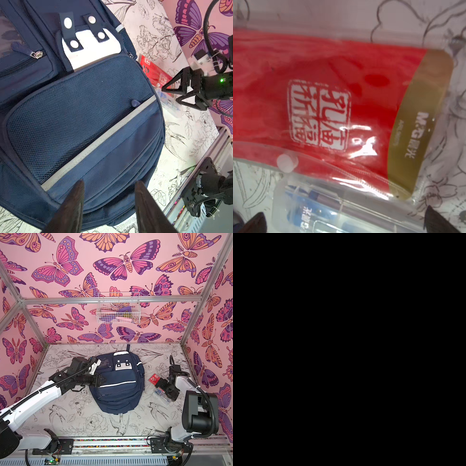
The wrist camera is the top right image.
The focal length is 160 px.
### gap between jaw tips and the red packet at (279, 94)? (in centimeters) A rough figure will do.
Approximately 8 cm.

